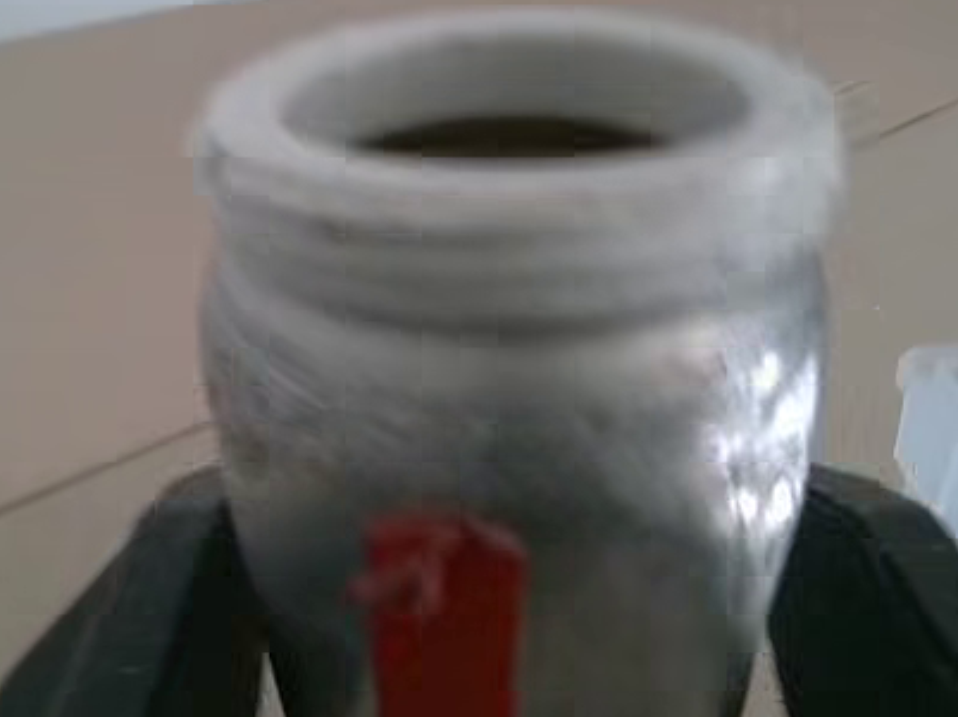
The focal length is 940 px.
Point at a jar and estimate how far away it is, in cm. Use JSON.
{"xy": [608, 394], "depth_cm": 5.6}
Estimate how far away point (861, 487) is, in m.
0.079
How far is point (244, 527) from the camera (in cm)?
7.3
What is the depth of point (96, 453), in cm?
20.3
